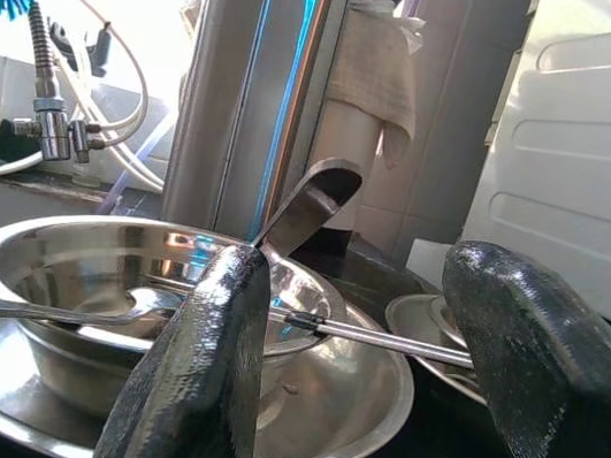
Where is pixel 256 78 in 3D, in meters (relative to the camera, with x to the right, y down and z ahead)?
(-0.038, -0.117, 0.352)

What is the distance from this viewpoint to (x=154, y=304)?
7.91 inches

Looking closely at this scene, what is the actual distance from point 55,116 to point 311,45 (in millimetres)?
239

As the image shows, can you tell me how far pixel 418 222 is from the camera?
0.786m

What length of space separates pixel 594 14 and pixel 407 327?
0.422m

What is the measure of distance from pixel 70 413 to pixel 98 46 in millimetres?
556

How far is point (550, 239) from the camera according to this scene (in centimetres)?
47.1

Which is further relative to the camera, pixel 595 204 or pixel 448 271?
pixel 595 204

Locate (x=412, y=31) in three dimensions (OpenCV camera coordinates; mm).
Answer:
(127, -235, 537)

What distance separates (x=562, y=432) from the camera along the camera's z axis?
6.1cm

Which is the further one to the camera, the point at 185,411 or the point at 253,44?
the point at 253,44

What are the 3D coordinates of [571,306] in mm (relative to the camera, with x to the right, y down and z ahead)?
(39, 11, 66)

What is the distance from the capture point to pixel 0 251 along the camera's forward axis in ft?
0.584

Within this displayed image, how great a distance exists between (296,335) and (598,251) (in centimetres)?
35.6

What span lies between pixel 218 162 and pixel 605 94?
384 millimetres

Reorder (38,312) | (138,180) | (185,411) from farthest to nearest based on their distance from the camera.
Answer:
(138,180) → (38,312) → (185,411)

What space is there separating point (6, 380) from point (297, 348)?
0.328 feet

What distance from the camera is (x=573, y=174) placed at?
0.461 metres

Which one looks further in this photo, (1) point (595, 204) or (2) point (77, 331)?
(1) point (595, 204)

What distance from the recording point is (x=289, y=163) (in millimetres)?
375

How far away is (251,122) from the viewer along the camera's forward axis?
359mm

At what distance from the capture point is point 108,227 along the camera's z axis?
0.767ft

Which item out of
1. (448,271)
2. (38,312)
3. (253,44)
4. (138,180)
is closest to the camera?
(448,271)
